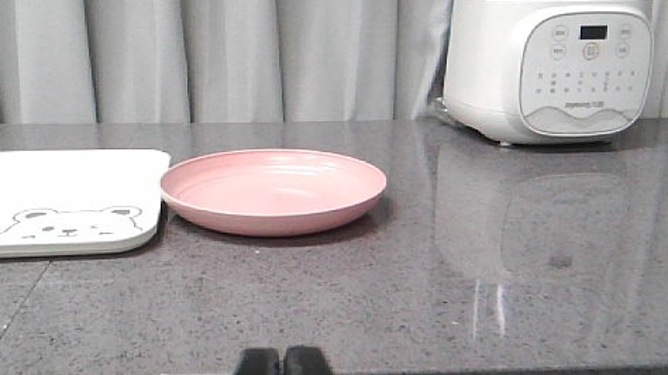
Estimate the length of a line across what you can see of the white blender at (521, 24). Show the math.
Physical size: about 22.0 cm
Endpoints: (451, 22), (649, 28)
Size in pixels = sqrt((649 - 451)^2 + (28 - 22)^2) = 198 px
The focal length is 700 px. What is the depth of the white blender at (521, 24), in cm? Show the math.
Depth = focal length * physical size / size in pixels = 700 * 22.0 / 198 = 77.8 cm
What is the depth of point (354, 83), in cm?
96.9
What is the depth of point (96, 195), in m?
0.636
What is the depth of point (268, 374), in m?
0.104
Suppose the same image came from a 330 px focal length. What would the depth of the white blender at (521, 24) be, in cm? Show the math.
Depth = focal length * physical size / size in pixels = 330 * 22.0 / 198 = 36.7 cm
